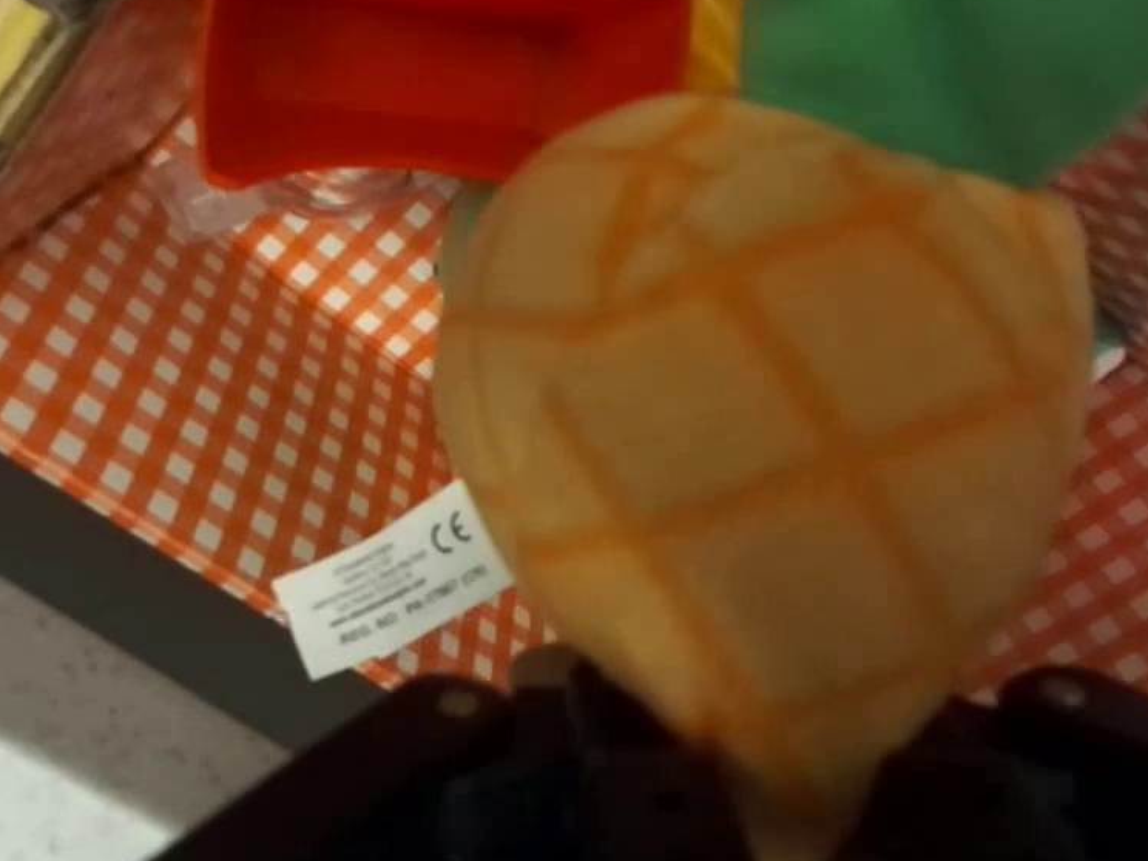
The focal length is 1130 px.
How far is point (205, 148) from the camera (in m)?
0.17
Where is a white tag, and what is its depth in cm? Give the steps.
Location: (377, 593)
Edges: (364, 540), (417, 637)
Span in the image = √((417 − 364)² + (637 − 540)²) = 111 px
Physical span ≈ 1.7 cm
Distance from the camera = focal length × physical span / span in the image = 1130 × 1.7 / 111 = 17.3 cm
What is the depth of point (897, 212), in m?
0.11
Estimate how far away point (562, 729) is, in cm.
11.9
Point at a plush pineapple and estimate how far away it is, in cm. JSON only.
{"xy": [761, 349], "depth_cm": 10.8}
